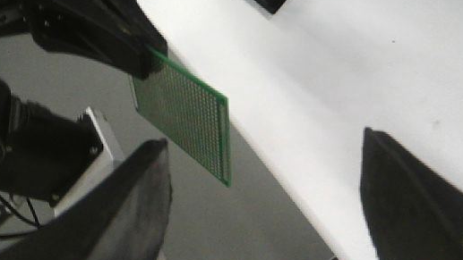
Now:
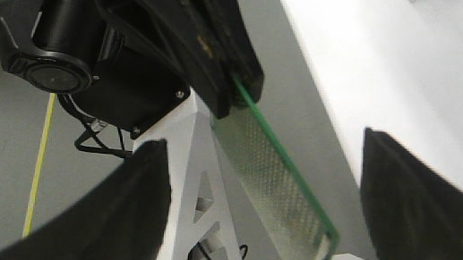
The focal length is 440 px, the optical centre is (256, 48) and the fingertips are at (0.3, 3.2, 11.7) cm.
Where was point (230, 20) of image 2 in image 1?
[136, 14]
